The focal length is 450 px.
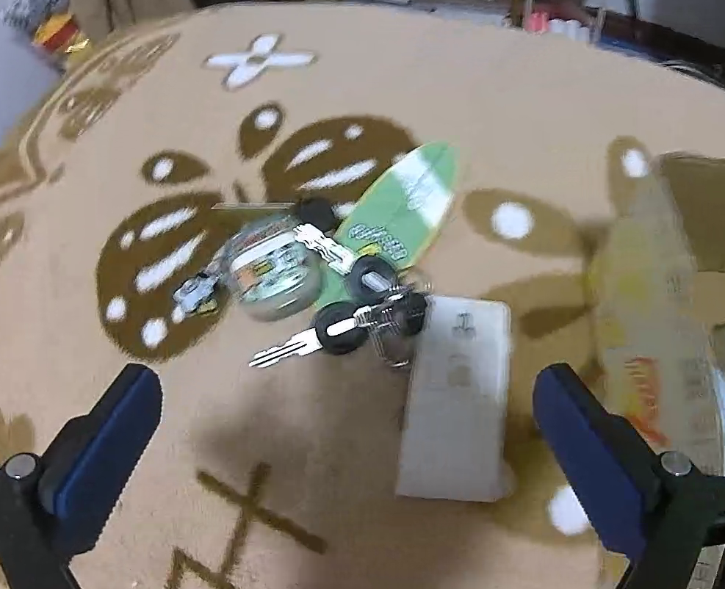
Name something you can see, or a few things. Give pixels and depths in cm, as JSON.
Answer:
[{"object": "round tin", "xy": [274, 274], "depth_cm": 25.3}, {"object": "open cardboard box", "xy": [656, 318], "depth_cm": 17.0}, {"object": "beige patterned rug", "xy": [428, 83], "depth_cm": 35.3}, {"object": "white rectangular card holder", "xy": [457, 399], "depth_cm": 22.7}]

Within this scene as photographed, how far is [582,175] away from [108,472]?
33.2cm

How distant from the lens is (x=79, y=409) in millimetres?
239

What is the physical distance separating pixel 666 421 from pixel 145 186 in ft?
1.193

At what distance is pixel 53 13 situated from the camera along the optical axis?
0.803m

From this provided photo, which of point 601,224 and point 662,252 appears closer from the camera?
point 662,252

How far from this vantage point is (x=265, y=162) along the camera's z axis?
0.319 metres

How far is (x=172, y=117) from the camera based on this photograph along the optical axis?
354mm

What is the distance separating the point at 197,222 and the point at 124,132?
0.494 feet

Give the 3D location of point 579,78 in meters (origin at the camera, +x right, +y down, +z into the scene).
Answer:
(0.207, -0.195, 0.355)

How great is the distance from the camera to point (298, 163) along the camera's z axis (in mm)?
316

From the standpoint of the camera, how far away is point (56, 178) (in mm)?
338

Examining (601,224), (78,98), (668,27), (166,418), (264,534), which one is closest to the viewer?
(264,534)

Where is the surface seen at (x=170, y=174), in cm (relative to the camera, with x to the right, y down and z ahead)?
(-14.9, -9.0, 31.9)

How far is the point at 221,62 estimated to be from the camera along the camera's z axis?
0.393 meters

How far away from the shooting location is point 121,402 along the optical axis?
0.285ft

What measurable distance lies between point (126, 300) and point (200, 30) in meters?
0.360

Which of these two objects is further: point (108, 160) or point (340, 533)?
point (108, 160)
